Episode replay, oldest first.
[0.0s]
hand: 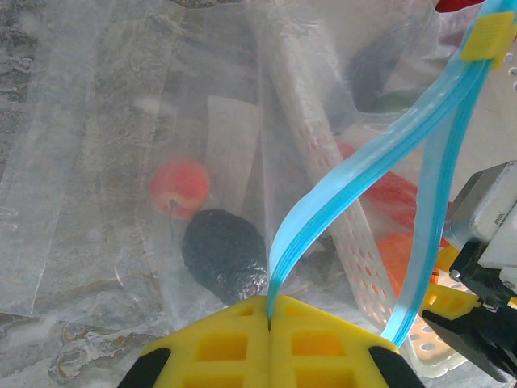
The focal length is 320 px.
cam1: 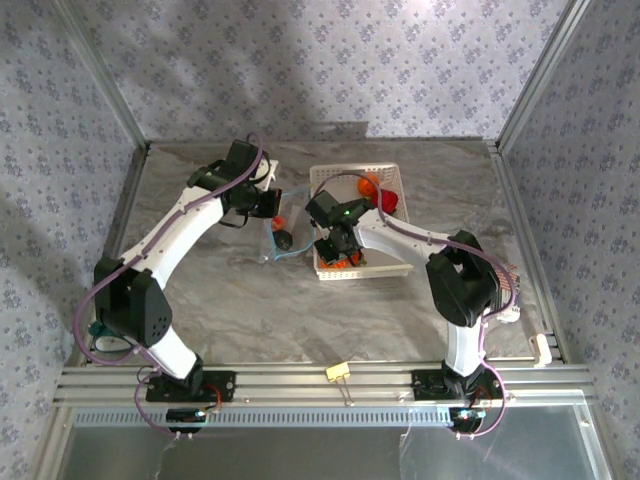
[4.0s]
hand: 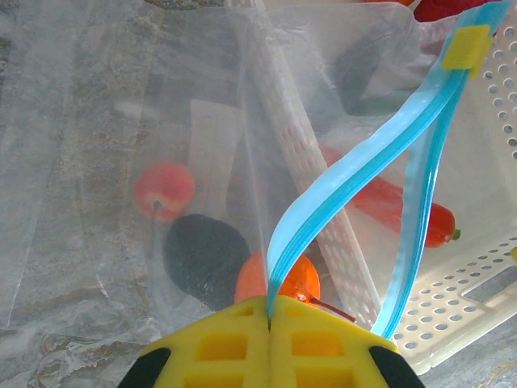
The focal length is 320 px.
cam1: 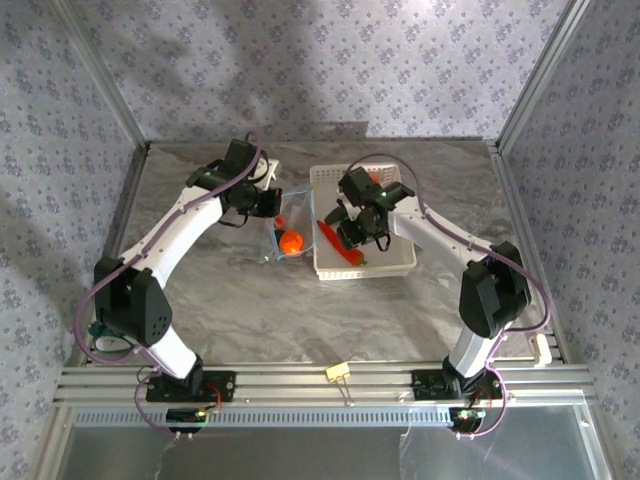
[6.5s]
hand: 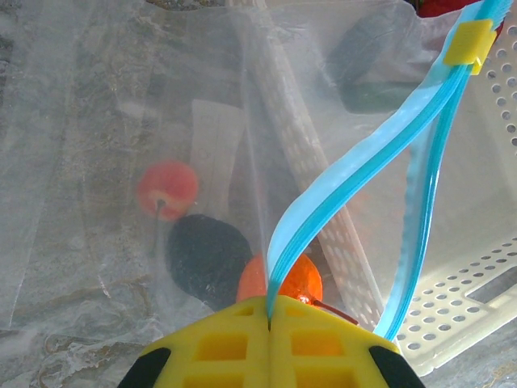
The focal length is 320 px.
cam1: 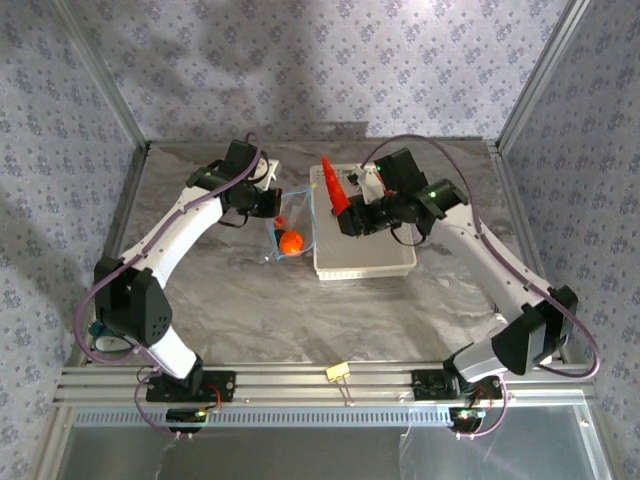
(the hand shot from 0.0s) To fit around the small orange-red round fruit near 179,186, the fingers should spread 0.046 m.
